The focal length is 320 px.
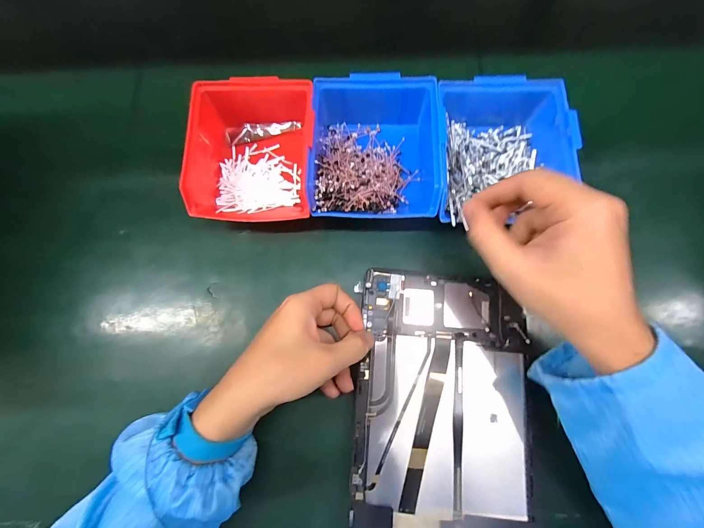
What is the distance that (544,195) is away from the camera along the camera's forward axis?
20.8 cm

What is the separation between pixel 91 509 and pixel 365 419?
214mm

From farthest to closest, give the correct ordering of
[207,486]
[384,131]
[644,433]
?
1. [384,131]
2. [207,486]
3. [644,433]

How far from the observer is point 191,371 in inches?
12.95

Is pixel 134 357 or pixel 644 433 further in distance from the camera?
pixel 134 357

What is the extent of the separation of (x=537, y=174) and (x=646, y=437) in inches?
7.03

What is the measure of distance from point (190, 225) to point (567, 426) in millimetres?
392

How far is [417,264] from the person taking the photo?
1.154 feet

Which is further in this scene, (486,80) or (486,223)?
(486,80)

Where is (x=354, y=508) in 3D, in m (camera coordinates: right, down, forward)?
(0.002, 0.204, 0.268)

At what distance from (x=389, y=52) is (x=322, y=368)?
2.957 ft

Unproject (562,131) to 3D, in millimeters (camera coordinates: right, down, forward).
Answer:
(200, -126, 304)

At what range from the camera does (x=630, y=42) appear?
0.71 m

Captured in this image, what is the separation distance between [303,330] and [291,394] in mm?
48

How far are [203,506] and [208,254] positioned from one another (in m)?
0.22

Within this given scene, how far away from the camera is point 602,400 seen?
0.693ft

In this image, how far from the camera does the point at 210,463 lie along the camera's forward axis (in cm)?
23.7

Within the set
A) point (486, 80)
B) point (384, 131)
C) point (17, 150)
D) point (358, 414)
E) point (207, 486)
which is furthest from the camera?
point (17, 150)

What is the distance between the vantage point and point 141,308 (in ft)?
1.08

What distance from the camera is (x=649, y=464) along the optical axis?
0.21m

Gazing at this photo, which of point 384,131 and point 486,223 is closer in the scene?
point 486,223

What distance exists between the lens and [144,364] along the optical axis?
0.34m

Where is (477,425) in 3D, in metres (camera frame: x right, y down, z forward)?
(0.133, 0.171, 0.339)
